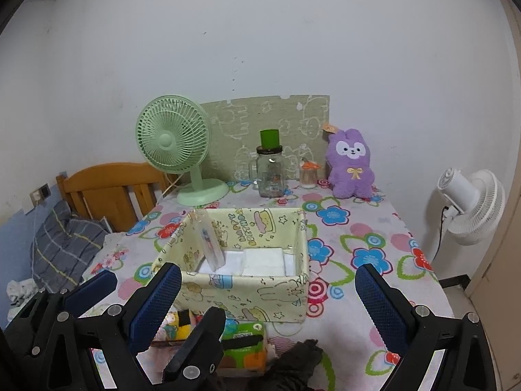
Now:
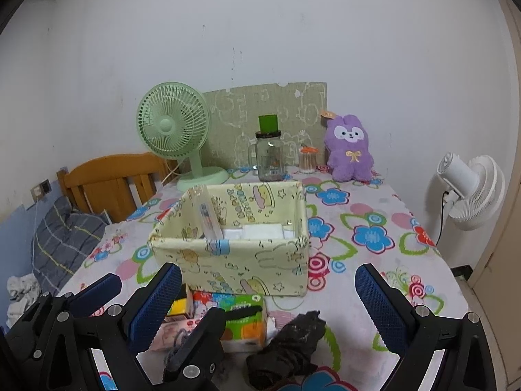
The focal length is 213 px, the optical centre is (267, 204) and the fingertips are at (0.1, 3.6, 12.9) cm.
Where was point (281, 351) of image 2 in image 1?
[280, 379]
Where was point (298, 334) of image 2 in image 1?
[296, 362]
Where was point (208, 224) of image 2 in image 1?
[209, 249]
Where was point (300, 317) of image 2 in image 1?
[299, 345]
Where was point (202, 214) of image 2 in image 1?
[203, 239]
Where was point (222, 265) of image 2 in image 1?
[225, 296]
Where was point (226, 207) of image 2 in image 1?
[227, 230]
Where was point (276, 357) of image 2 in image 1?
[276, 385]
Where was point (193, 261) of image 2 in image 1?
[196, 291]
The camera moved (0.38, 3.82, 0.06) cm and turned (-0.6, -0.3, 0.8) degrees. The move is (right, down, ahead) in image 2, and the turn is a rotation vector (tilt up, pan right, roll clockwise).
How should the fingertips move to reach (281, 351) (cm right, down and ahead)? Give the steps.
Same point in image 1: (280, 379)
Lens distortion: too large to triangulate
Depth: about 15.6 cm
Right of the camera: about 1.2 cm
Down from the camera: about 13.1 cm
Offset = (right, down, depth) - fingertips = (1.2, 13.1, 15.6) - (0.1, 3.6, 12.9) = (1.1, 9.5, 2.7) cm
Between the fingers? no
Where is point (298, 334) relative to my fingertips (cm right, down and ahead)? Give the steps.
Same point in image 1: (296, 362)
Lens distortion: too large to triangulate
Depth: about 18.0 cm
Right of the camera: about 3.0 cm
Down from the camera: about 12.8 cm
Offset = (right, down, depth) - fingertips = (3.0, 12.8, 18.0) - (0.1, 3.6, 12.9) = (2.9, 9.2, 5.1) cm
Between the fingers? no
